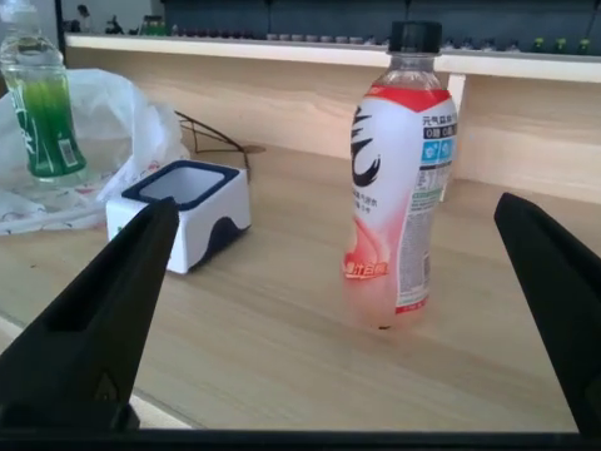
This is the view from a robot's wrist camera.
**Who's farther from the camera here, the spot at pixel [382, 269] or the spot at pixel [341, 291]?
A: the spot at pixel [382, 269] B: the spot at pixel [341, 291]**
B

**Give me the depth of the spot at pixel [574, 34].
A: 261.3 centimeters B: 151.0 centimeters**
B

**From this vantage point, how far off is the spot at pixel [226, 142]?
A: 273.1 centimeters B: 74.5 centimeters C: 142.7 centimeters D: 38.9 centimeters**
B

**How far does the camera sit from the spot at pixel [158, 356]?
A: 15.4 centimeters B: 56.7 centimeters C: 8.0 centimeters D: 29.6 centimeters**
D

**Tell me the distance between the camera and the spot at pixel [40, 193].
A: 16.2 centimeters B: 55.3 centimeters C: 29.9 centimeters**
B

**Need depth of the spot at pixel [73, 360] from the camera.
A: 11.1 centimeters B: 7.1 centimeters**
B

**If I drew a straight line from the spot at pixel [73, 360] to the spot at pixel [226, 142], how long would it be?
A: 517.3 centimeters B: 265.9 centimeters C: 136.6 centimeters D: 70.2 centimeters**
D

